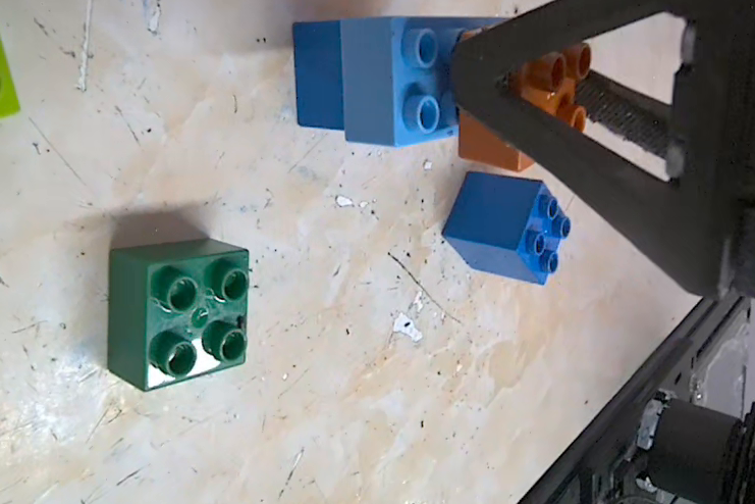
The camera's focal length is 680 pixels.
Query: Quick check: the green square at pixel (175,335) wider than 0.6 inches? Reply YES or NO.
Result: YES
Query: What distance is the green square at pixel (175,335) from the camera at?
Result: I'd say 7.0 inches.
